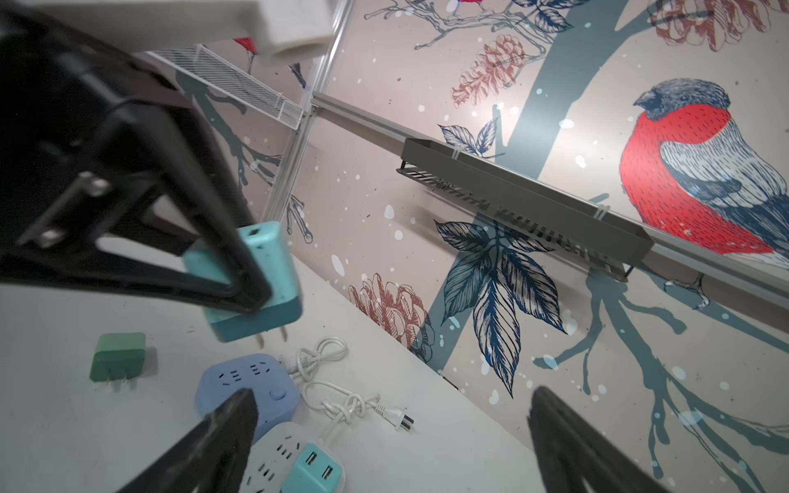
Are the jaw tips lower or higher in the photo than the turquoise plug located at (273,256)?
Lower.

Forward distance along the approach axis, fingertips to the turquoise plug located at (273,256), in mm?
49 mm.

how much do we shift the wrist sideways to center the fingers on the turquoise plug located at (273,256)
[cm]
Left 5.3 cm.

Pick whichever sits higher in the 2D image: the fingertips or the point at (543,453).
The fingertips.

